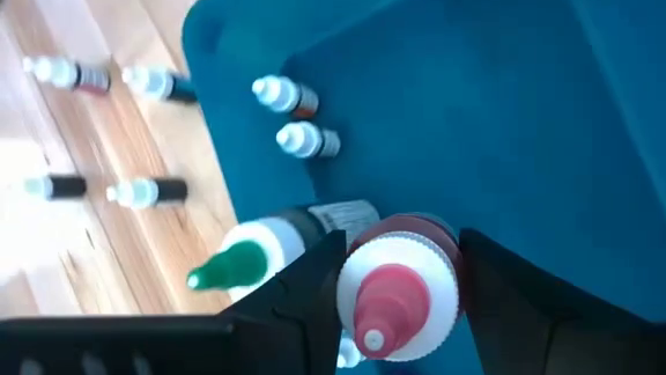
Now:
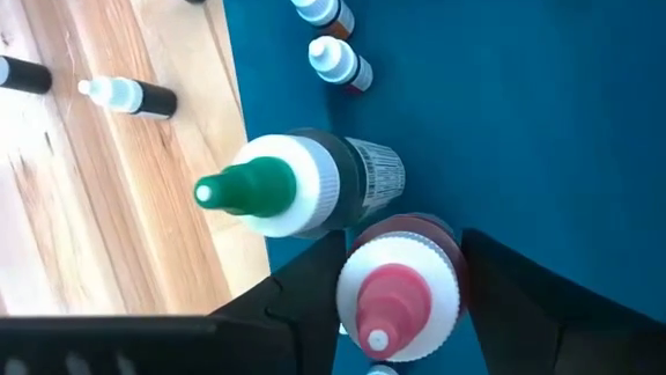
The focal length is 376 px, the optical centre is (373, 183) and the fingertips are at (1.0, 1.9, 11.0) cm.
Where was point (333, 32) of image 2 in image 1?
[299, 116]
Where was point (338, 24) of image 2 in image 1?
[301, 109]
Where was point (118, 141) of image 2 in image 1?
[145, 229]
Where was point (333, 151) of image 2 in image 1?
[294, 226]
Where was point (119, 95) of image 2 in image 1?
[139, 195]
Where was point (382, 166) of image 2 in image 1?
[347, 223]
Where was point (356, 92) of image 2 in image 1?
[328, 158]
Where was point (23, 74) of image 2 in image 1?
[63, 187]
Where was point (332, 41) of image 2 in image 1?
[295, 127]
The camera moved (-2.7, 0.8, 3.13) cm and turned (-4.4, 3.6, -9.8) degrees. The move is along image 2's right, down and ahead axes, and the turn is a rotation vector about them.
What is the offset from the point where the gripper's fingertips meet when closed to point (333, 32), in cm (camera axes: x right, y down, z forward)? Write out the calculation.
Match in image 1: (299, 116)
Lens distortion: small
Without the rotation = (299, 116) rotated by (4.4, -3.6, 9.8) degrees = (288, 71)
Parallax in x = 288 - 333 = -45 px
Pixels from centre = 288 - 373 = -85 px
Depth = (focal length * move right - pixels from centre * move ahead) / parallax = (376 * (-2.7) - (-85) * 3.13) / (-45) = (-1015.2 - (-266.05)) / (-45) = -749.15 / (-45) = 16.6 cm
Right of the camera = (x - centre x) * depth / focal length = (333 - 373) * 16.6 / 376 = -1.8 cm
Down from the camera = (y - centre y) * depth / focal length = (32 - 183) * 16.6 / 376 = -6.7 cm
Offset = (right, down, depth) - fingertips = (-1.8, -6.7, 16.6) - (1.0, 1.9, 11.0) = (-2.8, -8.6, 5.6) cm
Between the fingers? no
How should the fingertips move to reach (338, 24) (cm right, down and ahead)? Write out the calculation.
Match in image 1: (301, 109)
Lens distortion: small
Without the rotation = (301, 109) rotated by (4.4, -3.6, 9.8) degrees = (291, 64)
Parallax in x = 291 - 338 = -47 px
Pixels from centre = 291 - 373 = -82 px
Depth = (focal length * move right - pixels from centre * move ahead) / parallax = (376 * (-2.7) - (-82) * 3.13) / (-47) = (-1015.2 - (-256.66)) / (-47) = -758.54 / (-47) = 16.1 cm
Right of the camera = (x - centre x) * depth / focal length = (338 - 373) * 16.1 / 376 = -1.5 cm
Down from the camera = (y - centre y) * depth / focal length = (24 - 183) * 16.1 / 376 = -6.8 cm
Offset = (right, down, depth) - fingertips = (-1.5, -6.8, 16.1) - (1.0, 1.9, 11.0) = (-2.5, -8.7, 5.1) cm
Between the fingers? no
